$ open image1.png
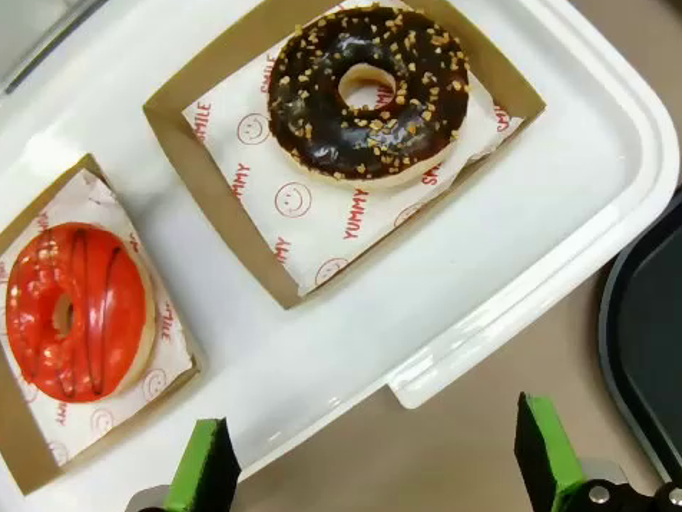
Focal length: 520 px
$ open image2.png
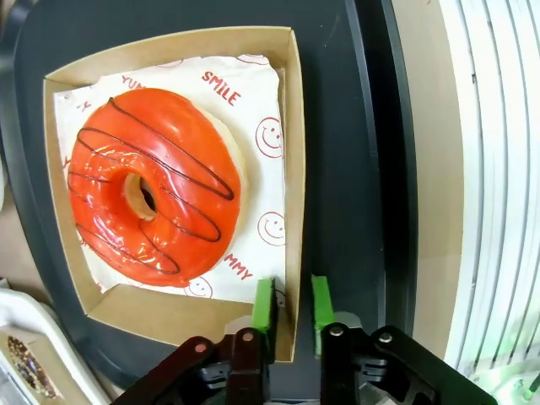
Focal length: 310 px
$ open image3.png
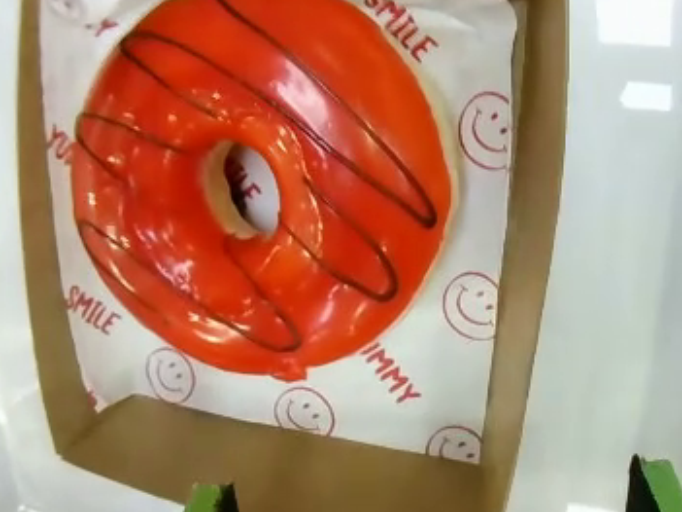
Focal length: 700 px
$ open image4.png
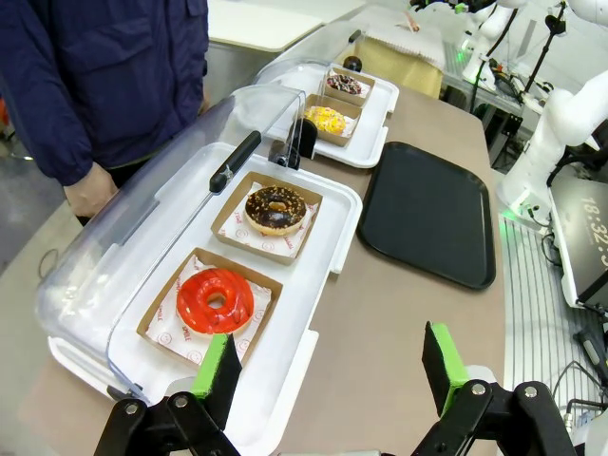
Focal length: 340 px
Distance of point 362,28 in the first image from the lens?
The distance from the camera to point 362,28 in the first image comes out to 22.2 cm.
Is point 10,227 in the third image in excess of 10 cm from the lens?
yes
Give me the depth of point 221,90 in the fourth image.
Point 221,90 in the fourth image is at a depth of 129.9 cm.
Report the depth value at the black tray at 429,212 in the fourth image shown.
Measured from the camera, the black tray at 429,212 in the fourth image shown is 62.7 cm away.
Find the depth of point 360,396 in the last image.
The camera sees point 360,396 in the last image at a depth of 38.4 cm.
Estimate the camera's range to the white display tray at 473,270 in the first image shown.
The estimated depth of the white display tray at 473,270 in the first image shown from the camera is 23.0 cm.
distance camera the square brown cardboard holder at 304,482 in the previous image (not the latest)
From where the picture was taken, the square brown cardboard holder at 304,482 in the previous image (not the latest) is about 18.4 cm away.
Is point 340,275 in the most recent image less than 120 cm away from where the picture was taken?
yes
